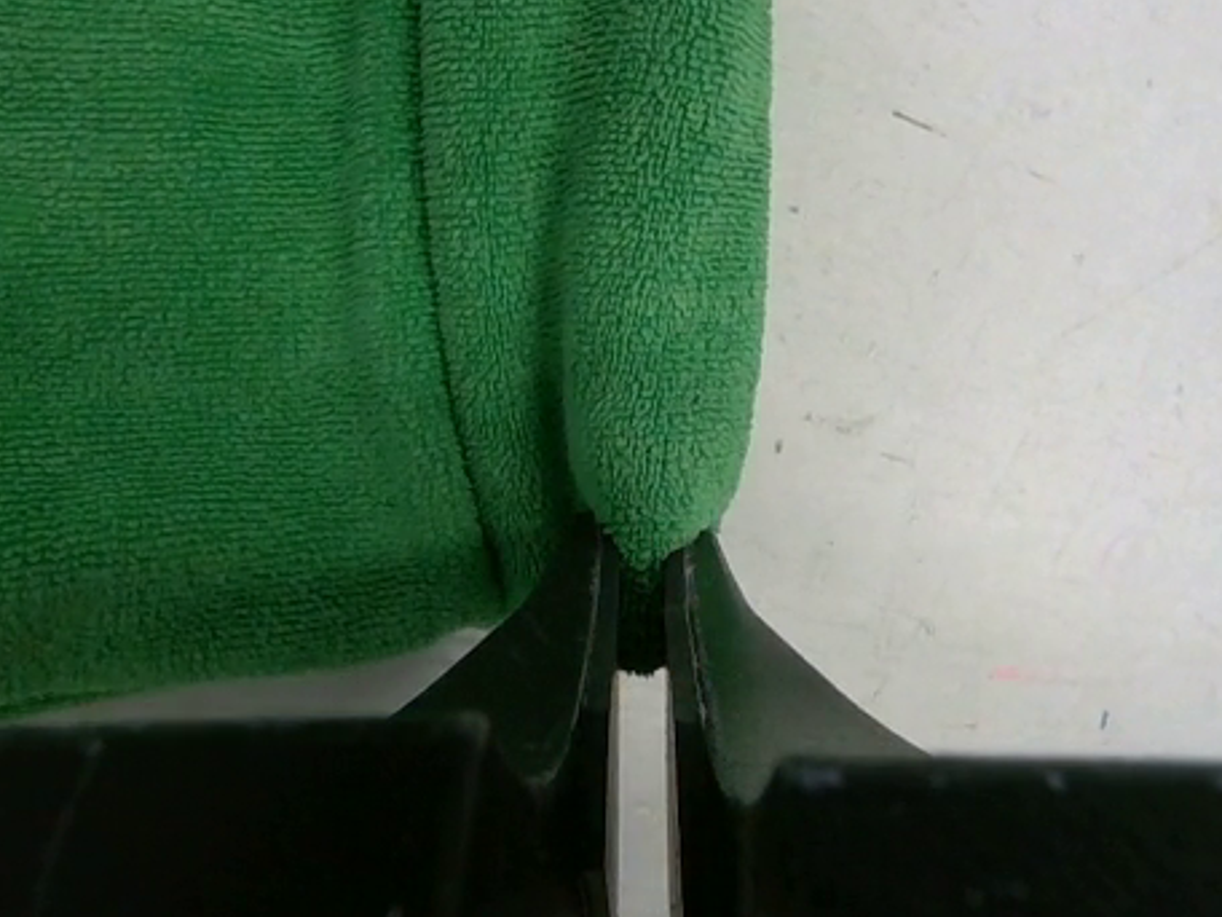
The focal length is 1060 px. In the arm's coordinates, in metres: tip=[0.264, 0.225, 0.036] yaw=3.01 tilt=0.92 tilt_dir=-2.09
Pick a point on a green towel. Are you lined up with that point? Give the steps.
Green towel: at (272, 189)
Where the gripper would land if it went straight down: (567, 519)
Gap right in the picture: about -0.048 m
Gap up in the picture: about 0.049 m
Picture right, in the arm's axes = (cos(yaw), sin(yaw)) = (cos(3.01), sin(3.01)) = (-0.991, 0.131)
Picture up, in the arm's axes = (-sin(yaw), cos(yaw)) = (-0.131, -0.991)
Move = gap right * picture right + gap up * picture up = -0.048 * (-0.991, 0.131) + 0.049 * (-0.131, -0.991) = (0.041, -0.055) m
Target = tip + move = (0.264, 0.225) + (0.041, -0.055) = (0.305, 0.170) m
Distance to move = sqrt(0.041^2 + (-0.055)^2) = 0.069 m
Lined up (within 0.02 m)? 0.069 >= 0.02, so no
